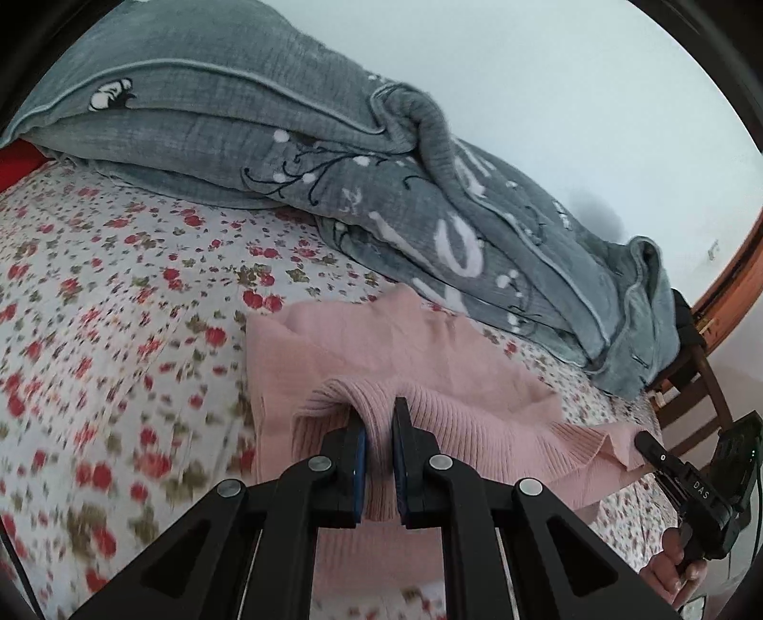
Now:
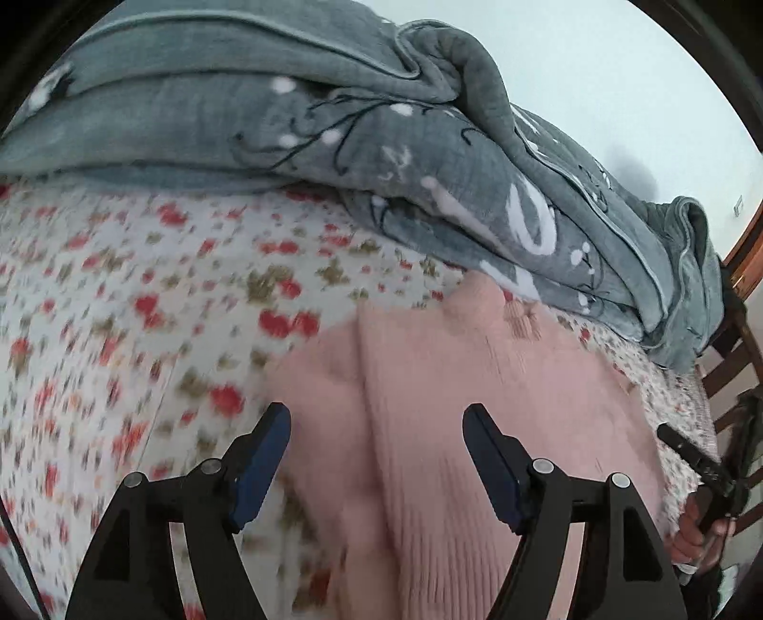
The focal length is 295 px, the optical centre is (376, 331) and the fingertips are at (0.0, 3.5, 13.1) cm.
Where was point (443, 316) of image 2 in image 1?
[371, 311]
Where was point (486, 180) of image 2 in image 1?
[417, 216]
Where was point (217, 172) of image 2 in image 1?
[228, 190]
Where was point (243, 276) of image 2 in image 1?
[237, 267]
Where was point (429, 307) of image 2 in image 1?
[363, 305]
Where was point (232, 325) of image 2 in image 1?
[226, 295]
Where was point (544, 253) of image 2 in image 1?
[470, 276]
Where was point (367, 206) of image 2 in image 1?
[331, 229]
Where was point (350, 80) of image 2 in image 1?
[327, 136]
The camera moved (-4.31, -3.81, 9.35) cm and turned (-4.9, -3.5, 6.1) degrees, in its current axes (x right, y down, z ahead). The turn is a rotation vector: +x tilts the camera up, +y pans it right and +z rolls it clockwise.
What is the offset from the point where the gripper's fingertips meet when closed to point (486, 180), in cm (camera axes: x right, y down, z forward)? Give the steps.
Match in image 1: (417, 216)
Lens distortion: too large to triangulate
Depth: about 22.2 cm
Right of the camera: about 9.7 cm
Down from the camera: about -13.3 cm
Offset = (right, down, depth) - fingertips = (9.7, -13.3, 22.2) - (0.0, 3.5, 13.1) = (9.7, -16.8, 9.1) cm
Between the fingers? no
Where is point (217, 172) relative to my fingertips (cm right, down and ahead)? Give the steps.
Match in image 1: (228, 190)
Lens distortion: too large to triangulate
Depth: about 21.5 cm
Right of the camera: about -14.8 cm
Down from the camera: about -14.8 cm
Offset = (right, down, depth) - fingertips = (-14.8, -14.8, 21.5) - (0.0, 3.5, 13.1) = (-14.8, -18.3, 8.4) cm
Between the fingers? no
